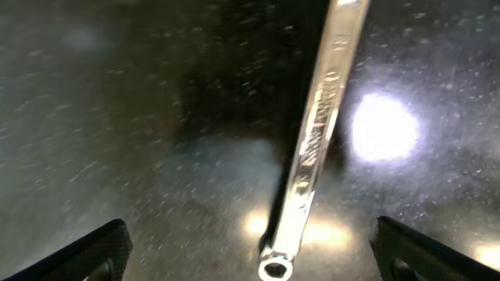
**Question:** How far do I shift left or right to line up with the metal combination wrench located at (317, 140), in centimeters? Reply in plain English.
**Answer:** That's 2.9 cm to the right.

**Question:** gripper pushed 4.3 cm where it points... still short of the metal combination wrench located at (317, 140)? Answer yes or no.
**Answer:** No.

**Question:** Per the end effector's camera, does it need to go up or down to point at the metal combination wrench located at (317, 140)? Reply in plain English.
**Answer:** In the picture, up.

